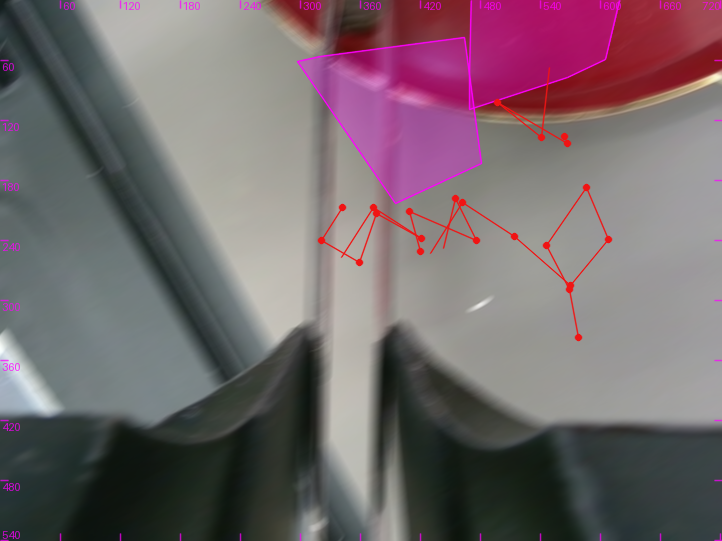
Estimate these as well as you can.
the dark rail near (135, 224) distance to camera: 249 millimeters
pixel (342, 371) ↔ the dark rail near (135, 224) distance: 144 millimeters
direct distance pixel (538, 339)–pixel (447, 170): 99 millimeters
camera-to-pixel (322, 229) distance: 227 millimeters
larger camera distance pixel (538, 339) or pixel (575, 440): Pixel (538, 339)
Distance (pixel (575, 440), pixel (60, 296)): 305 millimeters
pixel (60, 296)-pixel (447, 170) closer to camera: Pixel (447, 170)
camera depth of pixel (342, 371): 252 millimeters
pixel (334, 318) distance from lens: 242 millimeters
